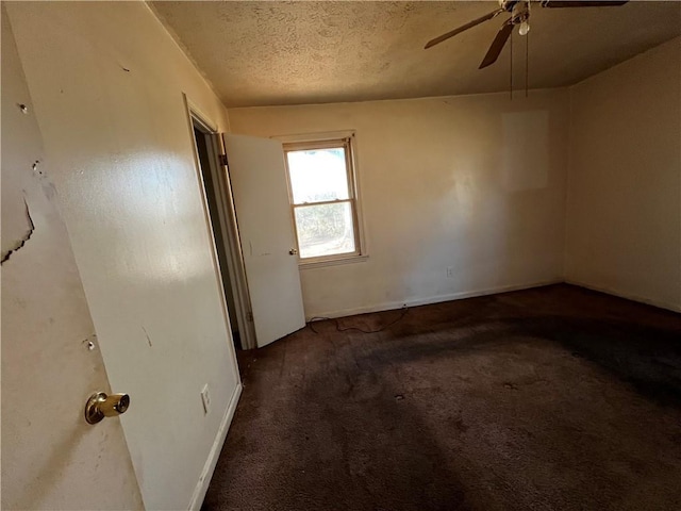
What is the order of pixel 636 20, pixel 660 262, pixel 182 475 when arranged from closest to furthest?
1. pixel 182 475
2. pixel 636 20
3. pixel 660 262

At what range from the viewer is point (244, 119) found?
9.53ft

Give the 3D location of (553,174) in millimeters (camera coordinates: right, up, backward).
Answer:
(2674, 1020, -3469)

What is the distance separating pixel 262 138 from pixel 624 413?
10.6ft

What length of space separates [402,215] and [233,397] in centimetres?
248

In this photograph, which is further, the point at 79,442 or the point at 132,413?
the point at 132,413

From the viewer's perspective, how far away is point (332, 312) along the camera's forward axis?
331cm

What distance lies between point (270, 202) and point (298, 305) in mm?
1122

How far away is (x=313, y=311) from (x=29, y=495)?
2.91m

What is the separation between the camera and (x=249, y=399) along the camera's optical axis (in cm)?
198

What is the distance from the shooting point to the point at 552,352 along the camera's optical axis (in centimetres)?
219

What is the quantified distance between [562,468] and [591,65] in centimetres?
353

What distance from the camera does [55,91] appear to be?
0.74 metres

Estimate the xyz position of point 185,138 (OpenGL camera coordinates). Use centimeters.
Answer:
(-91, 69, -163)

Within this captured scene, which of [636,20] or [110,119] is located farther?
[636,20]

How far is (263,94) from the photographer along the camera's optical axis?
2.57 m

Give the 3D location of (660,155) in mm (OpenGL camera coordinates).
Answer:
(2999, 933, -2596)

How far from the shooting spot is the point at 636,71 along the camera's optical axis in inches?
105

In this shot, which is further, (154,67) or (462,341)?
(462,341)

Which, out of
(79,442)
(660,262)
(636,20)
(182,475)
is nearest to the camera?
(79,442)

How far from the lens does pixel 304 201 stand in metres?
3.12

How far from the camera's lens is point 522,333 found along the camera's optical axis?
2529mm

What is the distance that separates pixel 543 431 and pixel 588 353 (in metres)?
1.05
